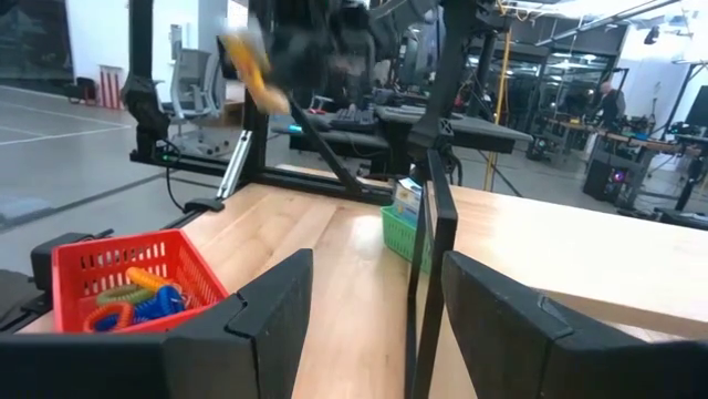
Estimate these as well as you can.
Query: If the red basket seen at [92, 264] had to be moved to sit on the centre marker, should it go right or left?
Result: right
Query: If I add a logo on one half, which half keeps it off the part of the red basket seen at [92, 264], left or right?
Result: right
